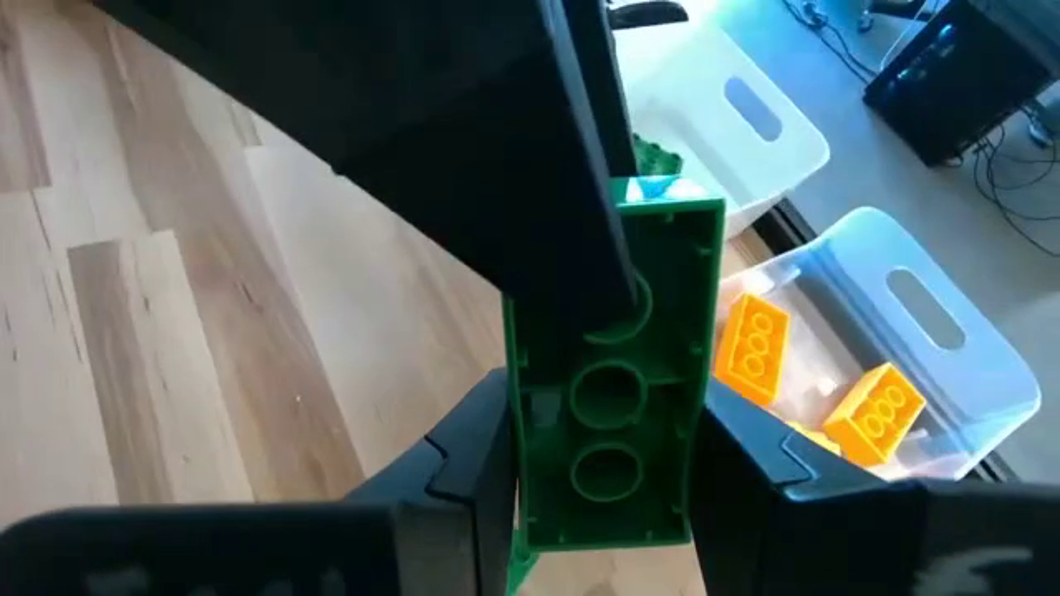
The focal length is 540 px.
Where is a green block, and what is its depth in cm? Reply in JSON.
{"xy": [608, 386], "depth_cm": 8.8}
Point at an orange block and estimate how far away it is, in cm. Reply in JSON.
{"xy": [870, 421], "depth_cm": 32.3}
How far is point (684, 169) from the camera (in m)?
0.42
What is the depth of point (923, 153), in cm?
243.0
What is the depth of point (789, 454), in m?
0.07
